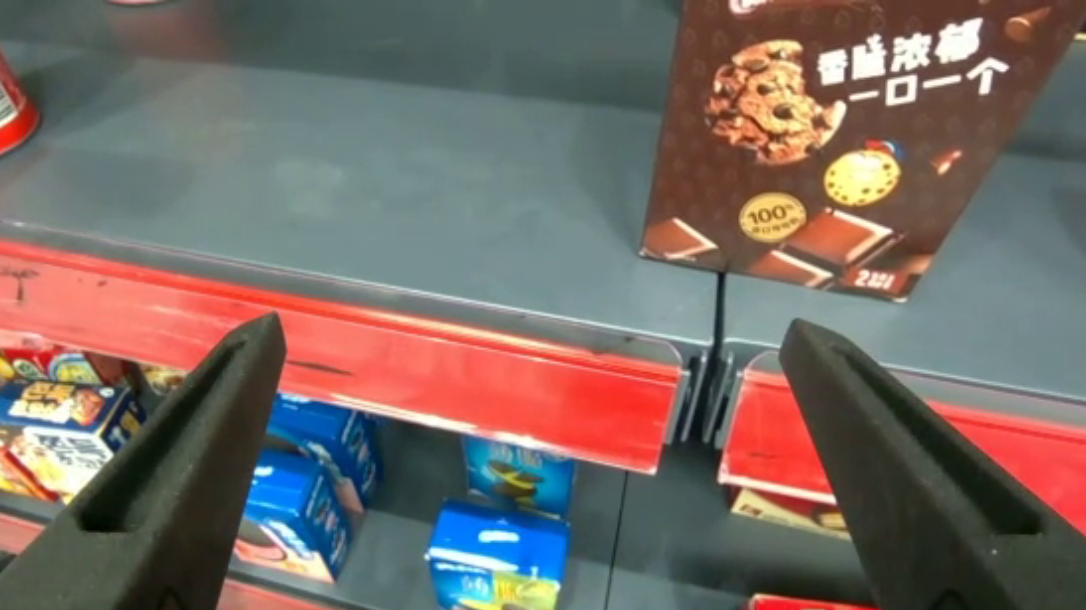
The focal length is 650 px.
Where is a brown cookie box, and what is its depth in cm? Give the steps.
Pixel: (844, 138)
Edge pixels: (668, 101), (1000, 151)
Size in the image = √((1000 - 668)² + (151 - 101)²) = 336 px
Actual size ≈ 8.8 cm
Depth = focal length × actual size / size in the image = 650 × 8.8 / 336 = 17.0 cm
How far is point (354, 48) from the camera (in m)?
0.355
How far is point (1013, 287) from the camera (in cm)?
22.2
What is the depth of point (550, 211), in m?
0.259
